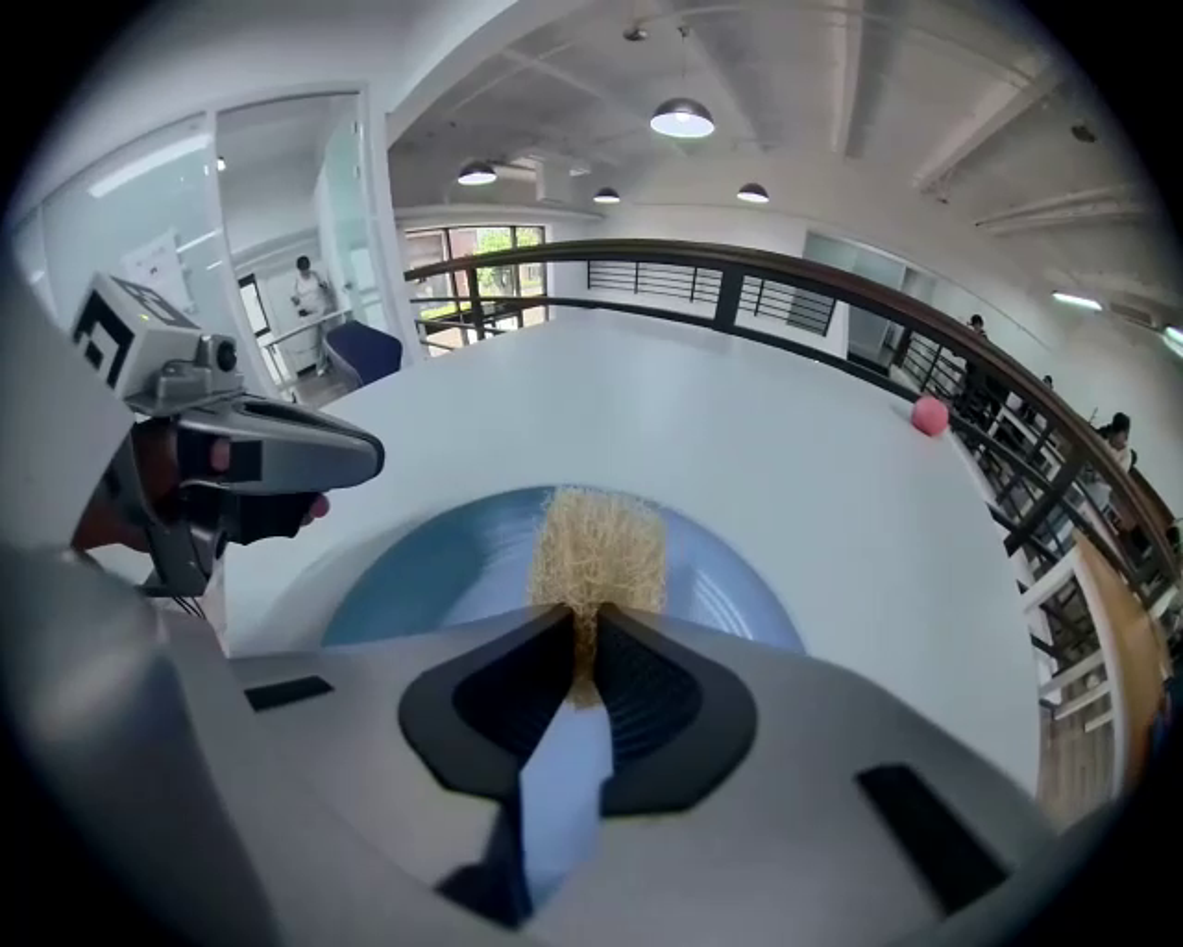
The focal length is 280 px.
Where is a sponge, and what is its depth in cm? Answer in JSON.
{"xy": [597, 546], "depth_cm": 11.3}
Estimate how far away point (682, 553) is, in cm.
17.9
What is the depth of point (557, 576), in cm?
11.2
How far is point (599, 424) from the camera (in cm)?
33.2
